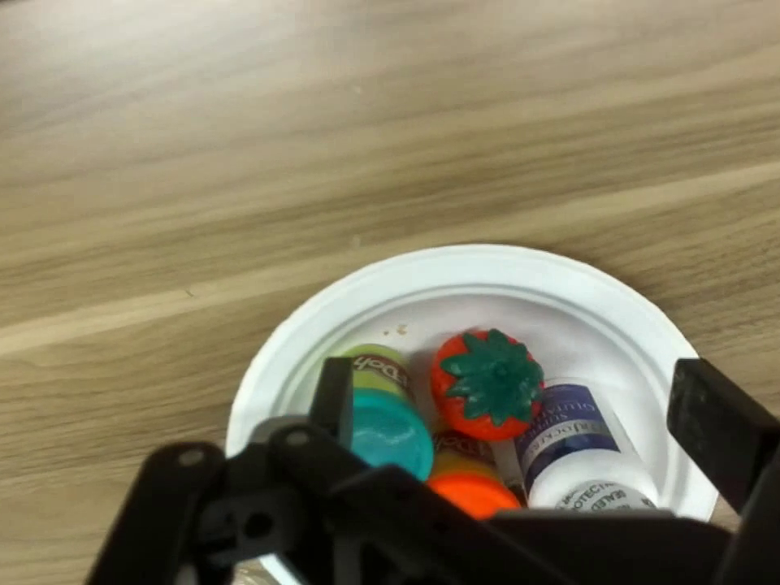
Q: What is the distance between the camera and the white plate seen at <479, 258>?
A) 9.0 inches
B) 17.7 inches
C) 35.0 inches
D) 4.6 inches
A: A
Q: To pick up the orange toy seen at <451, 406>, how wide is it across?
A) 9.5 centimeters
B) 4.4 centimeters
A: B
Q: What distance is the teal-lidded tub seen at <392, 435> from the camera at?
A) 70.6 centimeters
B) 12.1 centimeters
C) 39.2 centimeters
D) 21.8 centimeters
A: D
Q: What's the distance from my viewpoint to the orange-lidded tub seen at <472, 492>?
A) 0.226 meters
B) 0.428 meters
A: A
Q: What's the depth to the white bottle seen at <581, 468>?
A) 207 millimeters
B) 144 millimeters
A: A
